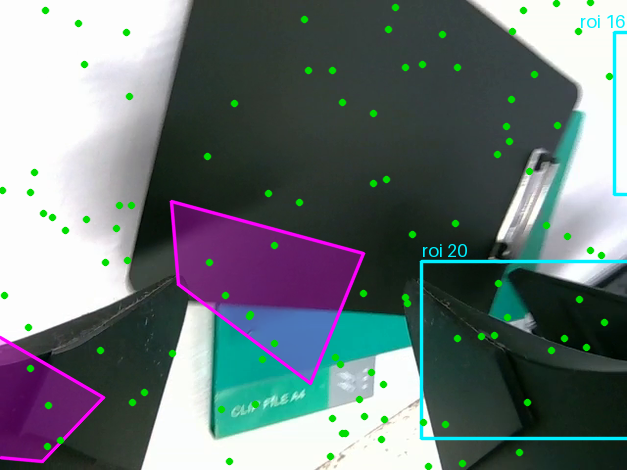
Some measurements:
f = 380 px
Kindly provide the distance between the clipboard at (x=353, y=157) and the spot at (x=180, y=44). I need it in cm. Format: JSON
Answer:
{"estimate_cm": 11.3}
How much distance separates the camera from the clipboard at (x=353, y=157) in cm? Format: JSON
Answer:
{"estimate_cm": 23.7}
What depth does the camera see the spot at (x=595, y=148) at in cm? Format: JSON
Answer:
{"estimate_cm": 34.9}
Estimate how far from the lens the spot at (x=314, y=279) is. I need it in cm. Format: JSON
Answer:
{"estimate_cm": 25.4}
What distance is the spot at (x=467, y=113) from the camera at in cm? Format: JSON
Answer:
{"estimate_cm": 26.6}
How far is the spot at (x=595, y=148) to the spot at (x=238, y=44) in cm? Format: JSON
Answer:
{"estimate_cm": 34.0}
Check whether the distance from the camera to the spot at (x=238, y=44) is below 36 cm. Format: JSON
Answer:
{"estimate": true}
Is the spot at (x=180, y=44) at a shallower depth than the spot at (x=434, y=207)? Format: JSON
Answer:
{"estimate": true}
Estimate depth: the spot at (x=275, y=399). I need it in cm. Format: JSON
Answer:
{"estimate_cm": 26.4}
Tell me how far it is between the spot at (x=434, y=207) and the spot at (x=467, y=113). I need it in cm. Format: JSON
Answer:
{"estimate_cm": 6.9}
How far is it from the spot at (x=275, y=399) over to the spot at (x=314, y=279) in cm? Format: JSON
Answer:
{"estimate_cm": 8.9}
